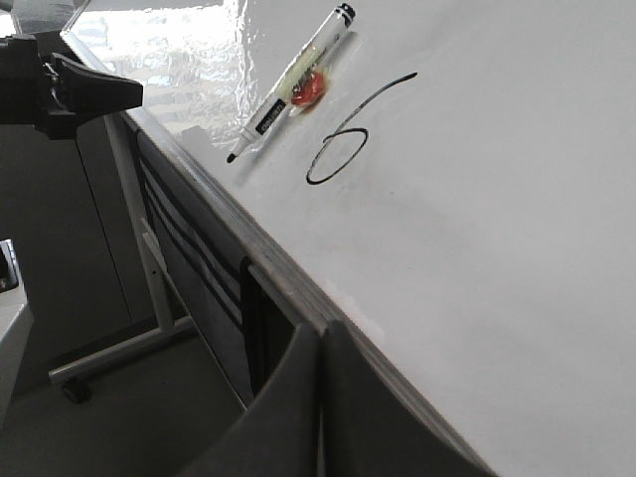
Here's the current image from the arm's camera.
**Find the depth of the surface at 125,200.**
43.9 inches.

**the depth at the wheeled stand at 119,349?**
52.5 inches.

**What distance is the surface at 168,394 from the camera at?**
49.8 inches.

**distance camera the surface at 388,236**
10.7 inches.

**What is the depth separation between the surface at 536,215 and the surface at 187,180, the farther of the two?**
6.8 inches.

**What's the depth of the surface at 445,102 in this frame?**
11.3 inches.

